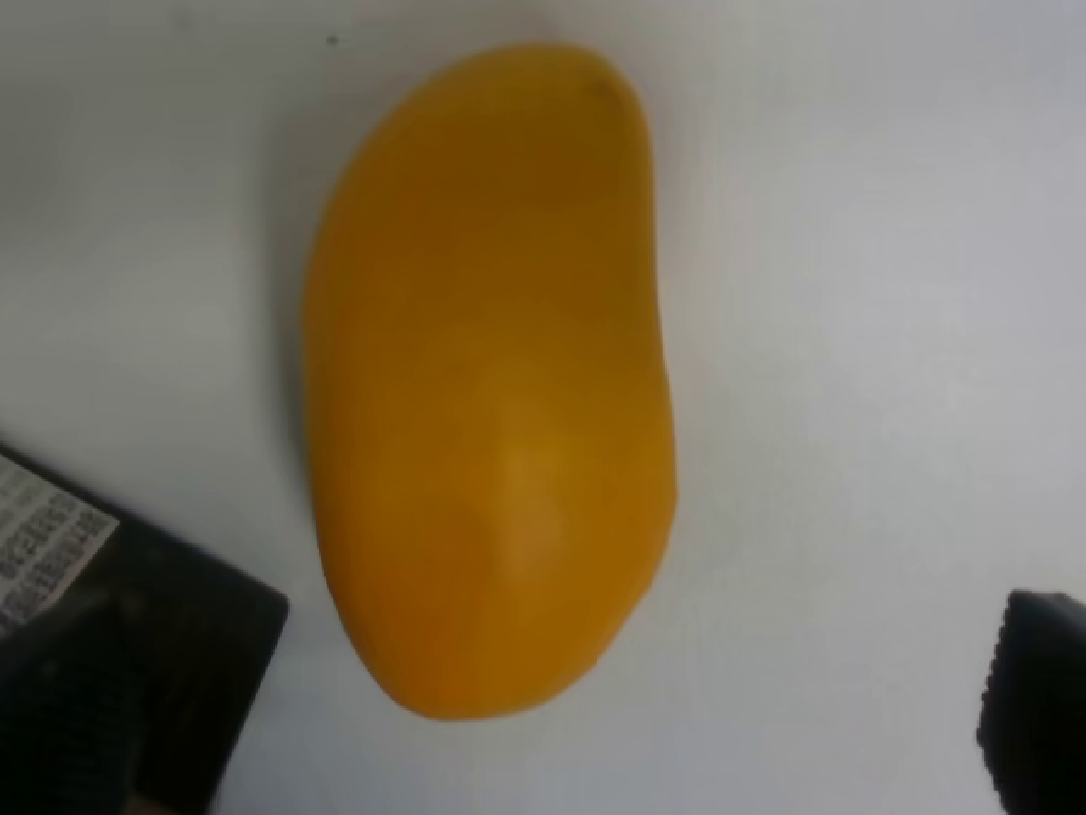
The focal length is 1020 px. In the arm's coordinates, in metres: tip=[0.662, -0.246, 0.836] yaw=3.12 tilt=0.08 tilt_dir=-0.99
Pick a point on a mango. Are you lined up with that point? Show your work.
Mango: pixel (494, 391)
Going straight down, the gripper lands at: (580, 510)
Error right in the image ≈ -0.013 m
Error up in the image ≈ 0.021 m
Image right, in the arm's axes = (cos(yaw), sin(yaw)) = (cos(3.12), sin(3.12)) = (-1.000, 0.022)
Image up, in the arm's axes = (-sin(yaw), cos(yaw)) = (-0.022, -1.000)
Move = error right × image right + error up × image up = -0.013 × (-1.000, 0.022) + 0.021 × (-0.022, -1.000) = (0.013, -0.021) m
Goal = tip + move = (0.662, -0.246) + (0.013, -0.021) = (0.675, -0.267) m
Length of the move = √(0.013² + (-0.021)²) = 0.025 m
Lined up (within 0.02 m)? 0.025 ≥ 0.02, so no
